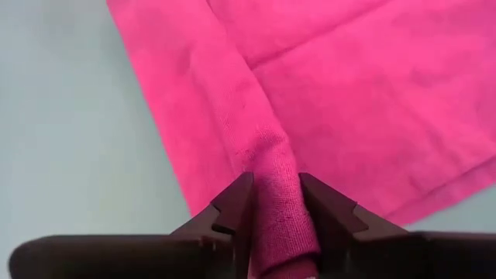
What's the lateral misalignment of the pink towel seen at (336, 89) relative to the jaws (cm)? For the pink towel: 4.6 cm to the right.
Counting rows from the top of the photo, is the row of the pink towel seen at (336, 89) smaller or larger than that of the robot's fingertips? The row number is smaller for the pink towel seen at (336, 89).
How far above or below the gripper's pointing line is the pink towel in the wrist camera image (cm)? The pink towel is 3.0 cm up.
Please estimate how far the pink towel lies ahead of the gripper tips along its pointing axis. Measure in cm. I'd say 6.8 cm.
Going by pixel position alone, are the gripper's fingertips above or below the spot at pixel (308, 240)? The gripper's fingertips appear above the spot at pixel (308, 240) in the picture.
